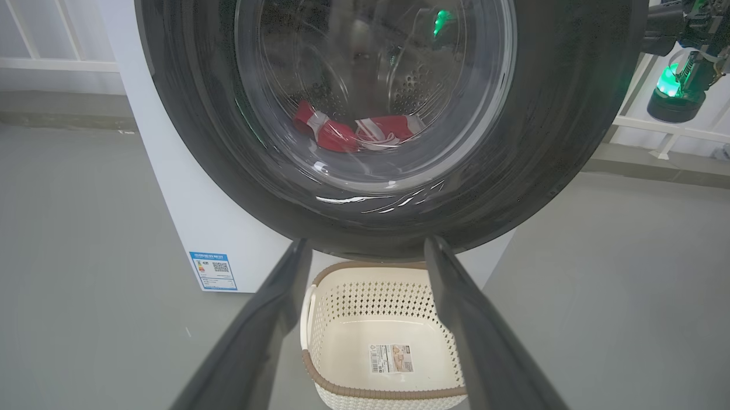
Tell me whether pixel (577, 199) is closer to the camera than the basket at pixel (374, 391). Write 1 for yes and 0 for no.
0
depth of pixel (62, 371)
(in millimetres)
Maybe 451 mm.
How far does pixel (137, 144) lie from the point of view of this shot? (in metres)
It's roughly 1.038 m from the lens.
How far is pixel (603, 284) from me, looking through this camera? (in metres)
It's 0.730 m away.
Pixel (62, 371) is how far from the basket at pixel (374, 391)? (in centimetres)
Looks like 52.9 cm.
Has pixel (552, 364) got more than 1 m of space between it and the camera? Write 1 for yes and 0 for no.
0
